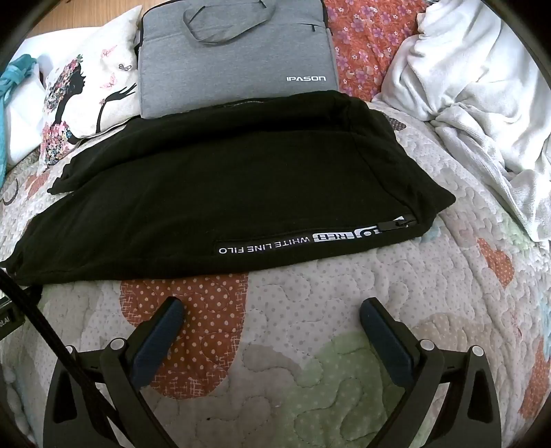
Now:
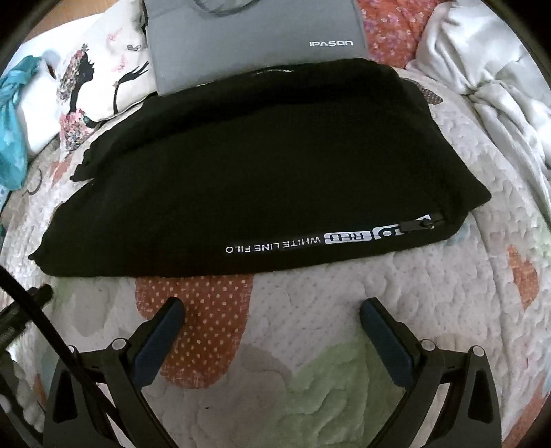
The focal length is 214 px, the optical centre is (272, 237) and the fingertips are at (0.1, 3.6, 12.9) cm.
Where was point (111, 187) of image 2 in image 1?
[92, 198]
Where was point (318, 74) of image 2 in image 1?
[295, 106]
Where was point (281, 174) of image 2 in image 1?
[267, 186]
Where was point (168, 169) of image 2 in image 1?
[153, 182]
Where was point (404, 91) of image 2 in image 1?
[371, 119]
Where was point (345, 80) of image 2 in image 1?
[319, 110]
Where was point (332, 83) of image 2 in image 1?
[308, 112]
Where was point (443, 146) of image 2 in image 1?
[408, 163]
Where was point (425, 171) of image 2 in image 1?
[394, 182]
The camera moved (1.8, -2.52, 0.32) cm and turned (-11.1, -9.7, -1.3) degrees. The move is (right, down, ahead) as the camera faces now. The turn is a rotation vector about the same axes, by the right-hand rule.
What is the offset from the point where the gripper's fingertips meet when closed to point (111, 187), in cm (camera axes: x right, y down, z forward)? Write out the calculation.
Same point in image 1: (92, 198)
Lens distortion: too large to triangulate
Estimated depth ≈ 17.6 cm
Right of the camera ≈ -17.3 cm
Down from the camera ≈ -5.3 cm
Offset = (right, down, depth) - fingertips = (-17.3, -5.3, 17.6) - (0.1, 3.6, 12.9) = (-17.4, -8.9, 4.7) cm
Is that point where the fingertips would close? no
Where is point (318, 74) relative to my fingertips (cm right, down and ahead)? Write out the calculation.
Same point in image 1: (295, 106)
Lens distortion: too large to triangulate
Estimated depth ≈ 16.3 cm
Right of the camera ≈ 4.6 cm
Down from the camera ≈ -16.2 cm
Offset = (right, down, depth) - fingertips = (4.6, -16.2, 16.3) - (0.1, 3.6, 12.9) = (4.5, -19.8, 3.4) cm
Is that point where the fingertips would close? no
